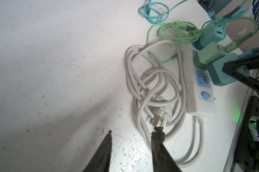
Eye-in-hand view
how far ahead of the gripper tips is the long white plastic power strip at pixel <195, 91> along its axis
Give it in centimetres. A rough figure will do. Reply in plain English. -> The long white plastic power strip at pixel <195, 91> lies ahead of the gripper tips, along the gripper axis, by 11 cm.
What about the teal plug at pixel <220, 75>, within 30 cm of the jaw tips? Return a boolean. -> True
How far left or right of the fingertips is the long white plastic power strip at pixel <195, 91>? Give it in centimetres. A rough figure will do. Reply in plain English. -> To line the gripper up with the long white plastic power strip at pixel <195, 91>, it needs to move 13 cm right.
